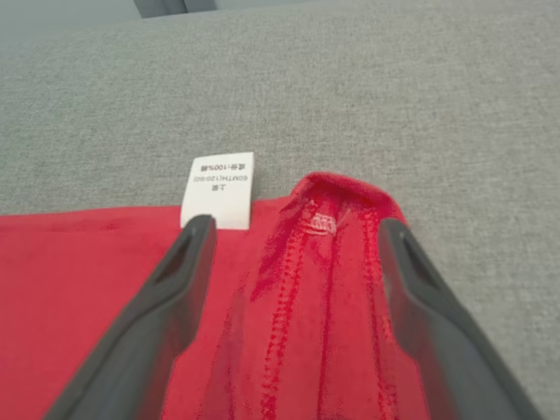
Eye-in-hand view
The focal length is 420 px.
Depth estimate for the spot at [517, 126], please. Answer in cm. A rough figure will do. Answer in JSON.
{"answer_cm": 17}

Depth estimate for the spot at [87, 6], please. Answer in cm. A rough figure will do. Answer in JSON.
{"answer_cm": 59}

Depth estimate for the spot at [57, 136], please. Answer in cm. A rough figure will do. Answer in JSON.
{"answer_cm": 22}

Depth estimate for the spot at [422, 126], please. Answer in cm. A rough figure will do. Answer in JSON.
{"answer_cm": 18}

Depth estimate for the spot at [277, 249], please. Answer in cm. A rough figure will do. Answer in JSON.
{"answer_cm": 15}

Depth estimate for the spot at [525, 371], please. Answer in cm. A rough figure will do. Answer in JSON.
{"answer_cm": 12}

